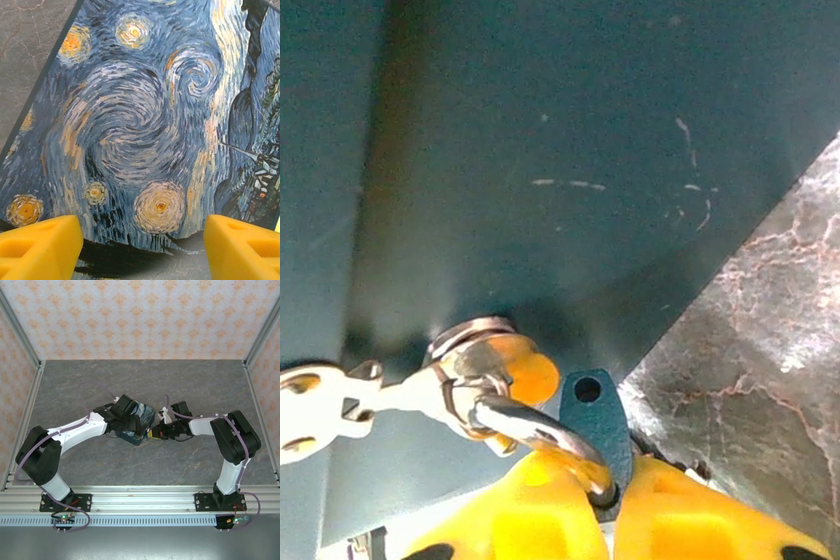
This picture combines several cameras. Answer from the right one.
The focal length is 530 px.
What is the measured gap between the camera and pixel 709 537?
0.228 ft

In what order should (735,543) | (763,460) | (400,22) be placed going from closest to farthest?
(400,22) < (735,543) < (763,460)

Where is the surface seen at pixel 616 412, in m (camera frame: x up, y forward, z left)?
(-0.022, 0.087, -0.009)

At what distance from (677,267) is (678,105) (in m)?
0.033

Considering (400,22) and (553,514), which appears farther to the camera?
(553,514)

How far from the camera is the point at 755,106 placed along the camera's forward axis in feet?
0.199

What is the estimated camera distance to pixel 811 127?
0.065m

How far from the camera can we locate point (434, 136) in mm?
50

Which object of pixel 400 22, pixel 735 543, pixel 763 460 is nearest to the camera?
pixel 400 22

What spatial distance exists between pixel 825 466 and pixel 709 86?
0.057 m

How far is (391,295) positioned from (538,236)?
0.74 inches

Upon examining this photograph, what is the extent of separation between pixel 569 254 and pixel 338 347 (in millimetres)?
31

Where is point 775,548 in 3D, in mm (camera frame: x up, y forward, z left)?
(-32, 60, -26)

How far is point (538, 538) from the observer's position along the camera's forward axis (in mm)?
72

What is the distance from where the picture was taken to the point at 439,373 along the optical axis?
75mm

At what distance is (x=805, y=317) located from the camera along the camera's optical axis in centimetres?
7.5

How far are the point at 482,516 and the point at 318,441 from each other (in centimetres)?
2.4

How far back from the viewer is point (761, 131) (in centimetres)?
6.4

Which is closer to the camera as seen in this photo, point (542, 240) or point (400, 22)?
point (400, 22)

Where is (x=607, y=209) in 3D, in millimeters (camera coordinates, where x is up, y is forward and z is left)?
(9, 67, -6)

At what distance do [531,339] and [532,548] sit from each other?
0.031m

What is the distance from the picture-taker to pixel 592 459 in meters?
0.072
